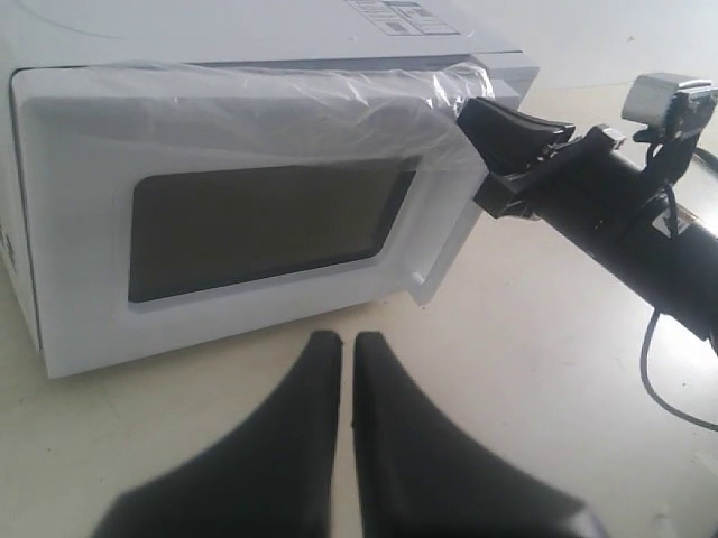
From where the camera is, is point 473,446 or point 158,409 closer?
point 473,446

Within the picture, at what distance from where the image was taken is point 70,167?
29.2cm

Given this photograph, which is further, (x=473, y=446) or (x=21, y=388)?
(x=21, y=388)

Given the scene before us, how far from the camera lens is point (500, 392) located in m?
0.553

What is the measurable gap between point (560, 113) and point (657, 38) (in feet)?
1.340

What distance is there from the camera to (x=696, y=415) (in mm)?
606

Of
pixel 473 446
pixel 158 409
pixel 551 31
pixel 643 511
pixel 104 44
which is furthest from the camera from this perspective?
pixel 551 31

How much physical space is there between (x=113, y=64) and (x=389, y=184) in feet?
0.730

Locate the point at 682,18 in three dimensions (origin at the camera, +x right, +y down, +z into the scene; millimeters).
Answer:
(757, -525, 1295)

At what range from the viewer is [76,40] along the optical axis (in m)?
0.306

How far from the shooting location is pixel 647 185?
371mm

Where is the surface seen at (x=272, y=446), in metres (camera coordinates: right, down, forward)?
(-0.011, 0.026, 0.071)

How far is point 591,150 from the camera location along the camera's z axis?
38.6 cm

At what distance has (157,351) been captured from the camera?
1.470ft

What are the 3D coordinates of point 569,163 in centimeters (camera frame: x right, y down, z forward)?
(15.0, -5.7, 39.1)

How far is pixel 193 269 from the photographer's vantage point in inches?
16.19

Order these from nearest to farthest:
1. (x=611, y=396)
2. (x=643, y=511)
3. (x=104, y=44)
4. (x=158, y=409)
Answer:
(x=104, y=44), (x=158, y=409), (x=643, y=511), (x=611, y=396)

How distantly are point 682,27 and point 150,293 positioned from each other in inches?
55.73

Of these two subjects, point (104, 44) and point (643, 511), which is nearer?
point (104, 44)

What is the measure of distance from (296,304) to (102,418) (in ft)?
0.590

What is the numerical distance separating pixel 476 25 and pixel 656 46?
3.363 ft

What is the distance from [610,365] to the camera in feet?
2.061

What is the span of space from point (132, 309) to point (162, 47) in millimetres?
185
